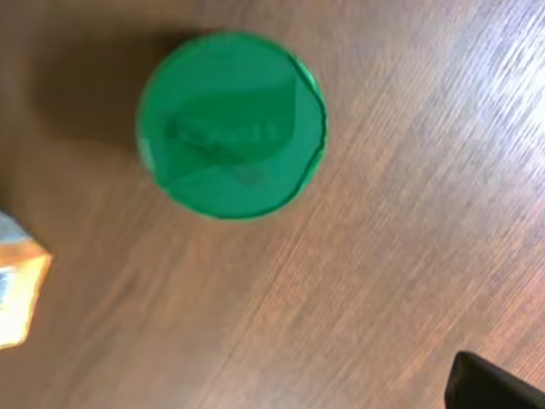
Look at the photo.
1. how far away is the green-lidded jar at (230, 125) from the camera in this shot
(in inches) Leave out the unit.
6.2
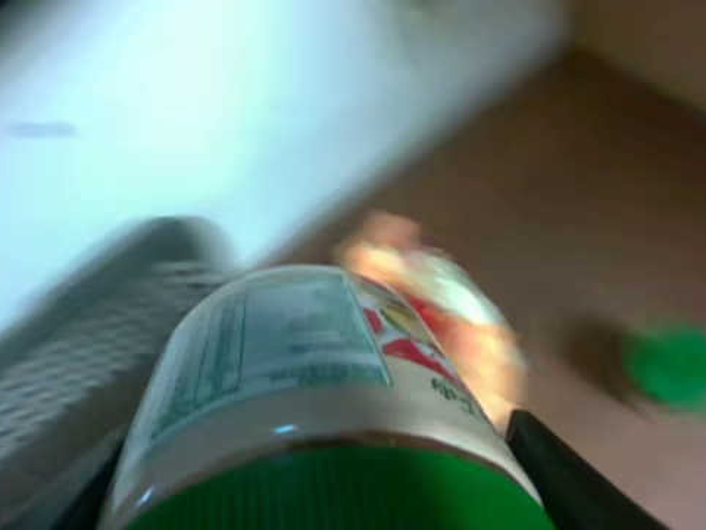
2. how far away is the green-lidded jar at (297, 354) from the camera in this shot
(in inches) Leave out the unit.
2.9
